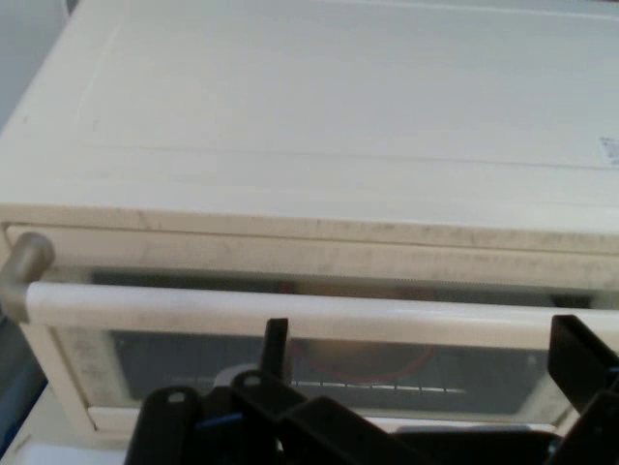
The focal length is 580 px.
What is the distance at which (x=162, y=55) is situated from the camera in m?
0.431

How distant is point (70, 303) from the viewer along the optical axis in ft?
1.007

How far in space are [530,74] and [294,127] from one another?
0.193m

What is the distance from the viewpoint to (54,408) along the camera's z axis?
573 mm

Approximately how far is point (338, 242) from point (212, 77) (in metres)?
0.163

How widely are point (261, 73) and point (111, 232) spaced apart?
0.540 ft

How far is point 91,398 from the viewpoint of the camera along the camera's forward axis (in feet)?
1.594

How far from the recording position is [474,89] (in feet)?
1.399

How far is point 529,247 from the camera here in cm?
34.2

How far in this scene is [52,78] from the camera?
402 mm

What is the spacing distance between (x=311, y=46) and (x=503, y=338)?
0.857 feet

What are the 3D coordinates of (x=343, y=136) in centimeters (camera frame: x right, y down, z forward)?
(2.2, -6.2, 38.2)

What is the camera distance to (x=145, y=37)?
44.7 cm

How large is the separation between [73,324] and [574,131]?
0.337 metres

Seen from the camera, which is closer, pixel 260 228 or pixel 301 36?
pixel 260 228

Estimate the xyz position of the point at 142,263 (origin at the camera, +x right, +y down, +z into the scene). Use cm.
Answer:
(-10.1, 1.9, 35.3)

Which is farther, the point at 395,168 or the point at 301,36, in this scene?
the point at 301,36

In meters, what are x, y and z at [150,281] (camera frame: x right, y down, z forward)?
(-0.099, 0.031, 0.364)

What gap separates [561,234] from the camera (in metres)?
0.336

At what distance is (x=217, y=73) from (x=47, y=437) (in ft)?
1.239
